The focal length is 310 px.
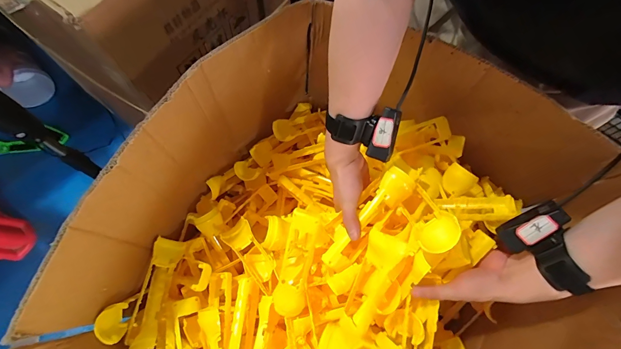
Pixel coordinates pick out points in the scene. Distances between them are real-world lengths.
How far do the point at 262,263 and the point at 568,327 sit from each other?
1.455 feet

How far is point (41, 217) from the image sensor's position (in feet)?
3.73

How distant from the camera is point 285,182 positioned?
1.998 ft

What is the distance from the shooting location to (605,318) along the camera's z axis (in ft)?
1.19

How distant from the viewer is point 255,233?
2.028 feet

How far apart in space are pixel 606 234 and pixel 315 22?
0.46m

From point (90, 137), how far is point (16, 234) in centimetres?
40.7

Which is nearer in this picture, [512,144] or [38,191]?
[512,144]

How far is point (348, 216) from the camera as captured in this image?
41.5 centimetres

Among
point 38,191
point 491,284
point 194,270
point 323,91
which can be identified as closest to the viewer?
point 491,284

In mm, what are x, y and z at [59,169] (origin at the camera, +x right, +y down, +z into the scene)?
(-886, -18, 1096)

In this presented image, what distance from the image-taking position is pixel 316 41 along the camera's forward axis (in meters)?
0.54

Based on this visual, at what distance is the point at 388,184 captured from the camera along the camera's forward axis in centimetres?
42.4

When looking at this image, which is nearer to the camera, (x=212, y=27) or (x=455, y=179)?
(x=455, y=179)

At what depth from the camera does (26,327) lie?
0.31 m

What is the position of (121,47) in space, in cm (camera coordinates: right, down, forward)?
(-31.7, -21.3, 51.9)

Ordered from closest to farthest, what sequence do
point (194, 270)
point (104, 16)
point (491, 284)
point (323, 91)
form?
point (491, 284)
point (104, 16)
point (194, 270)
point (323, 91)

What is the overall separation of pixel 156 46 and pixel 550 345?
0.79m

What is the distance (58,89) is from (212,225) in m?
1.11

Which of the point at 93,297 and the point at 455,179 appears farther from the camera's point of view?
the point at 455,179

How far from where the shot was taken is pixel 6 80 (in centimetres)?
107.8

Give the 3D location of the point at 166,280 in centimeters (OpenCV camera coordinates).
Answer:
(-24.2, 17.8, 52.2)

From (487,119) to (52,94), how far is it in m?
1.48
